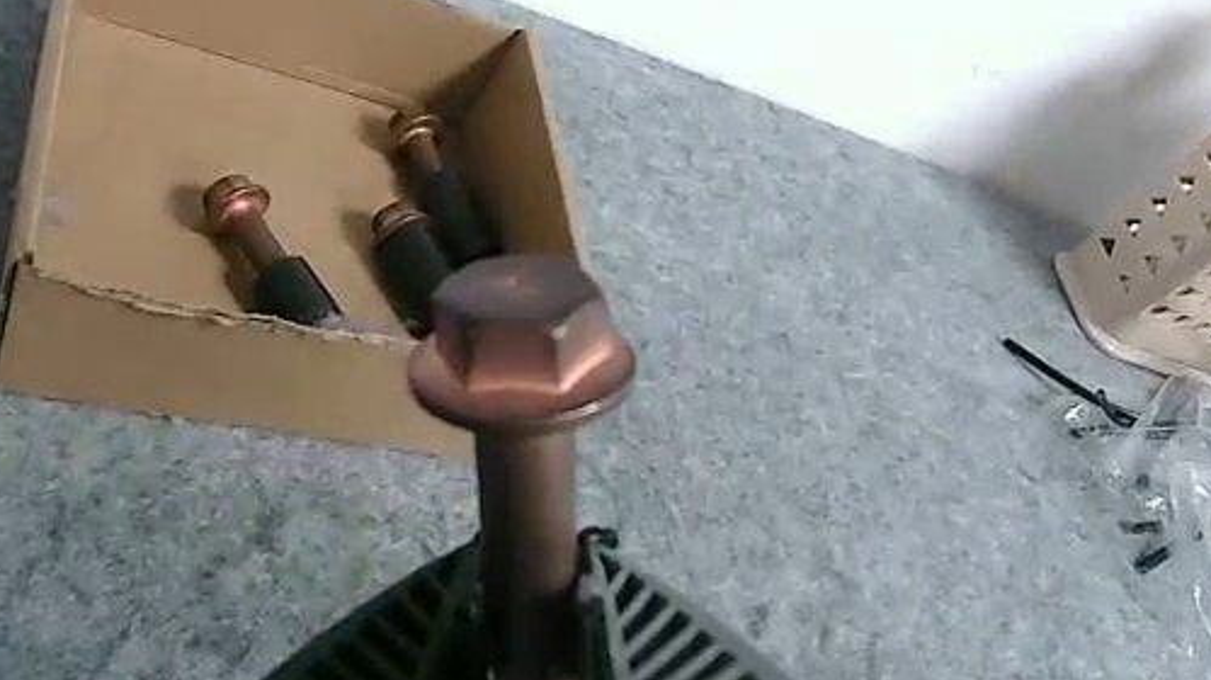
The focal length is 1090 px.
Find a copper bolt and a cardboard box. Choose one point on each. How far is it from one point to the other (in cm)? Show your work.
Copper bolt: at (234, 200), depth: about 33.8 cm
Cardboard box: at (212, 52), depth: about 38.9 cm
Offset in the image plane: about 6.6 cm
Depth offset = 38.9 - 33.8 = 5.1 cm
Total distance = sqrt(offset in the image plane^2 + depth offset^2) = sqrt(6.6^2 + 5.1^2) = 8.3 cm
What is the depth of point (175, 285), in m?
0.322
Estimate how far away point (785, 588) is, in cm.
37.6
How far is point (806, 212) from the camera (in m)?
0.554
